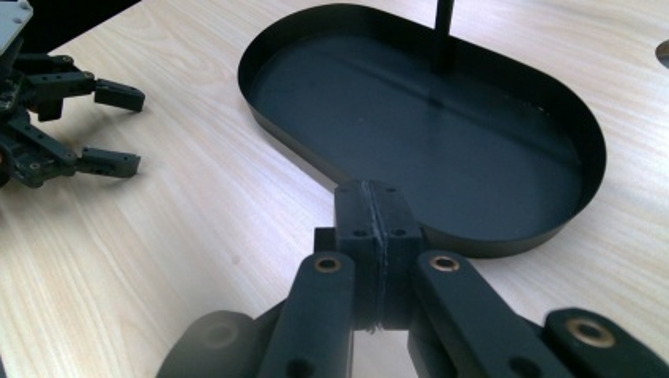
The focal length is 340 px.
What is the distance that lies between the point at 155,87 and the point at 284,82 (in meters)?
0.145

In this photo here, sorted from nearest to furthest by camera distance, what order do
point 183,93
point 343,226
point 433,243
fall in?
point 343,226, point 433,243, point 183,93

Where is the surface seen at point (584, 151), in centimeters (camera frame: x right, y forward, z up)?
(16.9, 23.0, 2.5)

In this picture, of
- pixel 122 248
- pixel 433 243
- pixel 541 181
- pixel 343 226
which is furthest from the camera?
pixel 122 248

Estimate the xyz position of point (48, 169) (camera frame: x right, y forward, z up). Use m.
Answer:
(-0.205, 0.244, 0.014)

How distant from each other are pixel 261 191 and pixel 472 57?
0.664 feet

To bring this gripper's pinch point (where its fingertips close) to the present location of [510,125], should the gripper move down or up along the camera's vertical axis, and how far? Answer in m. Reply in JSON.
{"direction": "up", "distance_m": 0.055}

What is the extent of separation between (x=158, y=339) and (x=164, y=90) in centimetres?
25.0

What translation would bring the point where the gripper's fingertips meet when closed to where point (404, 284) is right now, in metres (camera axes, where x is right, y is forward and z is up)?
(0.008, -0.031, -0.016)

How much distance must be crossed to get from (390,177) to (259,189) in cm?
10.1

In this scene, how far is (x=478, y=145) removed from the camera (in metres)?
0.255

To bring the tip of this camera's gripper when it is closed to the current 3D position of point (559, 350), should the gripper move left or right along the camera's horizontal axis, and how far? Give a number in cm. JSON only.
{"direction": "right", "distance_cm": 2.7}

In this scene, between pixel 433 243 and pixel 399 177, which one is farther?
pixel 399 177

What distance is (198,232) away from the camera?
0.255 metres

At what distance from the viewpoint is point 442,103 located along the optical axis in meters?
0.283

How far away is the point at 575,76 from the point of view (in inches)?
11.12

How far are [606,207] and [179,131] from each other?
1.119ft

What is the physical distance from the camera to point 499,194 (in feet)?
0.764

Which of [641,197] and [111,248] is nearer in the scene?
[641,197]

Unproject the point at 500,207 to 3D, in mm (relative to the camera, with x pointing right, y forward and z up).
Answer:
(111, 228, -12)

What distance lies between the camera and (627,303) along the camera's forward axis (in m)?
0.190

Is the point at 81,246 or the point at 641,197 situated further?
the point at 81,246

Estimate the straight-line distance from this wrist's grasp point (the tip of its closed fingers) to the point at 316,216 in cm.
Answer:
13.7

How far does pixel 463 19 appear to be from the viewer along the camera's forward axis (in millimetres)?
342

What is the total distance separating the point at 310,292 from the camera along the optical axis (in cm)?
6.3

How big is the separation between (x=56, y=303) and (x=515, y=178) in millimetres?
333

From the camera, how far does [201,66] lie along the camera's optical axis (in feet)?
1.197
